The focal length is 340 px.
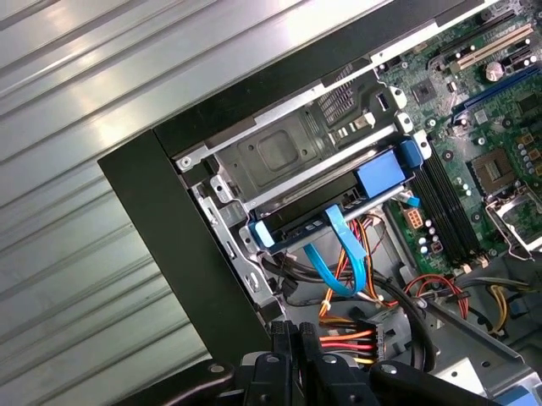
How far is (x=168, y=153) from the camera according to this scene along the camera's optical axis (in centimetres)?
18.3

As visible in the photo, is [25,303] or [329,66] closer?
[329,66]

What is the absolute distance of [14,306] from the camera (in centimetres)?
35.3

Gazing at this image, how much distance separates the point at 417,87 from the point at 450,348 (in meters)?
0.253

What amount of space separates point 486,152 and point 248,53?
0.902 ft

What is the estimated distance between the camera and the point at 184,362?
0.365 meters

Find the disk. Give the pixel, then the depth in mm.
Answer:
(378,177), 209 mm

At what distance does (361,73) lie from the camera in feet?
0.636

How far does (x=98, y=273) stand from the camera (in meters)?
0.357

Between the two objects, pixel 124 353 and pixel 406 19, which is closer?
pixel 406 19

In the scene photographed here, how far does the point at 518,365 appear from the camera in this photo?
0.751 feet

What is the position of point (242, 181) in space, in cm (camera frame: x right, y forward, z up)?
(-3.0, 35.5, 2.8)

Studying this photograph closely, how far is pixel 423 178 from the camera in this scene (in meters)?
0.347

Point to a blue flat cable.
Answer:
(359, 272)

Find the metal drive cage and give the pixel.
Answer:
(279, 152)

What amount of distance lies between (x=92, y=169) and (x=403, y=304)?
338mm

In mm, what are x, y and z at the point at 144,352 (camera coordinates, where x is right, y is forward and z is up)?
(-139, 364, -159)

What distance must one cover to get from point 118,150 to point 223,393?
13.8 cm

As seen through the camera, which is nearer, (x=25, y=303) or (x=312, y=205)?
(x=312, y=205)

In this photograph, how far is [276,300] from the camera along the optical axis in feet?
0.654
